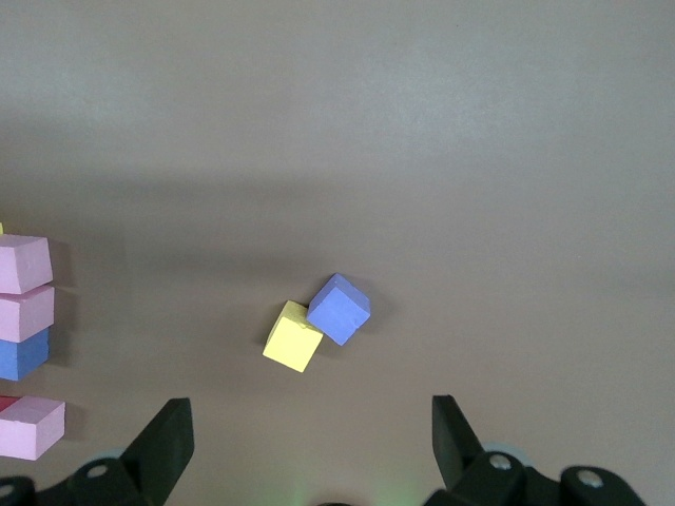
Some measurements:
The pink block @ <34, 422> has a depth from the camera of 57.7 cm.
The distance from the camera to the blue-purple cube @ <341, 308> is 51.2 cm.
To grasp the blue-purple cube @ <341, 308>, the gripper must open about 6.9 cm.
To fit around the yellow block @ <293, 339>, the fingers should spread 6.0 cm.
